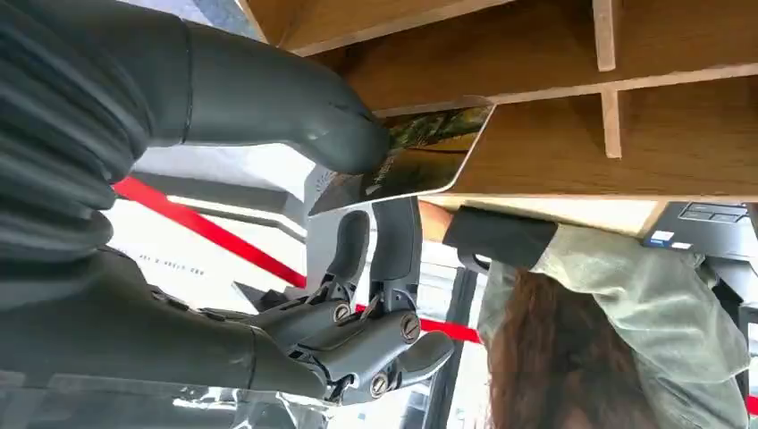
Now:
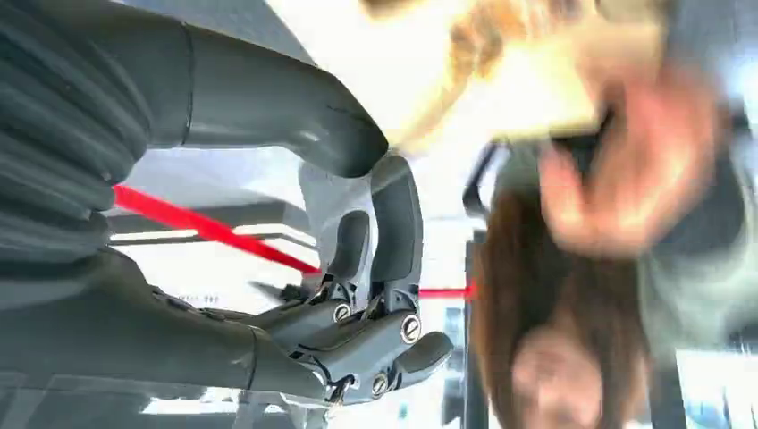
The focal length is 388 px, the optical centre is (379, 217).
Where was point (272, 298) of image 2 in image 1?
[254, 301]
